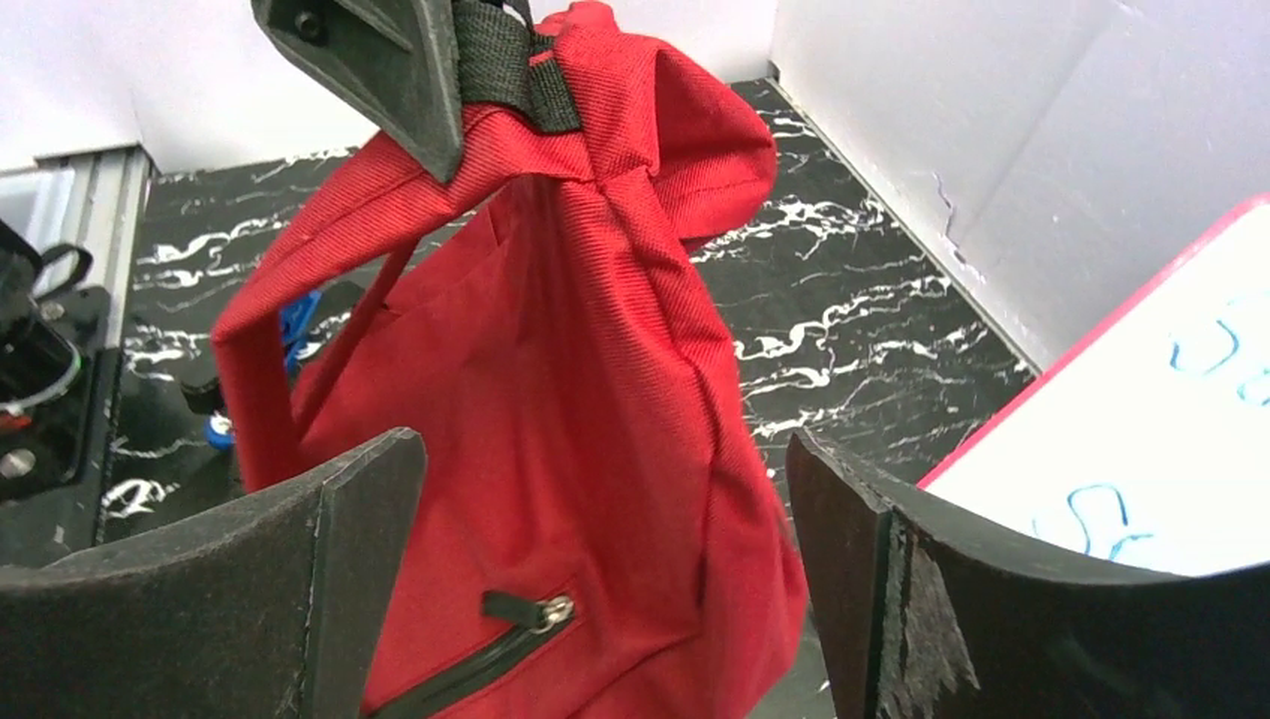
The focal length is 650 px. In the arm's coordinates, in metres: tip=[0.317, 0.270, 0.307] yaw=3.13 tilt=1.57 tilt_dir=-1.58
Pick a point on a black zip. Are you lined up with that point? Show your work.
Black zip: pixel (539, 617)
Spot straight below the gripper: (602, 620)
Gap right in the image ≈ -0.026 m
Gap up in the image ≈ 0.010 m
Image right, in the arm's axes = (cos(yaw), sin(yaw)) = (cos(3.13), sin(3.13)) = (-1.000, 0.012)
Image up, in the arm's axes = (-sin(yaw), cos(yaw)) = (-0.012, -1.000)
Move = gap right · image right + gap up · image up = -0.026 · (-1.000, 0.012) + 0.010 · (-0.012, -1.000) = (0.026, -0.010) m
Target = tip + move = (0.317, 0.270) + (0.026, -0.010) = (0.343, 0.260) m
Distance to move = √(0.026² + (-0.010)²) = 0.028 m
Lined up (within 0.02 m)? 0.028 ≥ 0.02, so no
